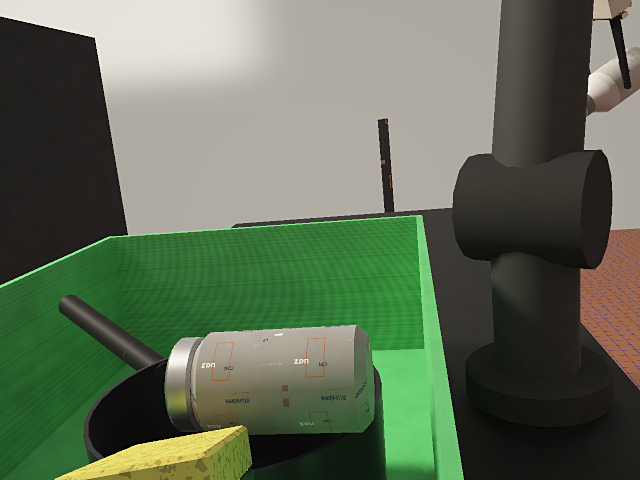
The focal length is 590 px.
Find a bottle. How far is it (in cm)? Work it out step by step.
Position in the image: (612, 83)
Edge pixels: (602, 67), (624, 99)
Apparent size = sqrt((624 - 602)^2 + (99 - 67)^2) = 39 px
True size: about 4.9 cm
Depth = focal length * true size / apparent size = 590 * 4.9 / 39 = 74.1 cm
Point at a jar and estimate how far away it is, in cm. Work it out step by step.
Position in the image: (273, 381)
Edge pixels: (268, 329), (270, 433)
Apparent size = sqrt((270 - 268)^2 + (433 - 329)^2) = 104 px
True size: about 5.8 cm
Depth = focal length * true size / apparent size = 590 * 5.8 / 104 = 32.9 cm
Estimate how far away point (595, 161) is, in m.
0.52
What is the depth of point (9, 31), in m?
1.34
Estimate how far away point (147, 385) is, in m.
0.47
